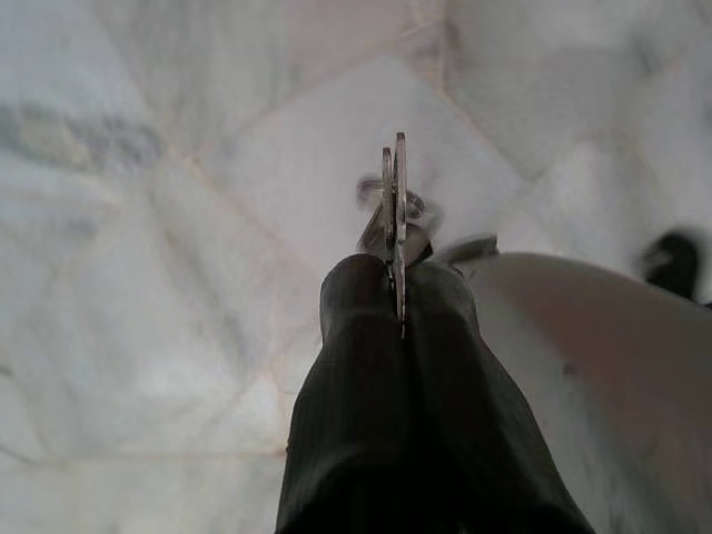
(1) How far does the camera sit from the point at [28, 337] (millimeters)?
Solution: 649 mm
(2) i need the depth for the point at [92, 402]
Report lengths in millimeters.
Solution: 662 mm
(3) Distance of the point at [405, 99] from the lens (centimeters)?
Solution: 57.6 cm
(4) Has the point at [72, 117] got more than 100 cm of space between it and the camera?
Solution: No
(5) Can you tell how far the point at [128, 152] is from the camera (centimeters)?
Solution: 60.1 cm
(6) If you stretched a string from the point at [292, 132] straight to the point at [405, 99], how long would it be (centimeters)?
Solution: 15.3 cm
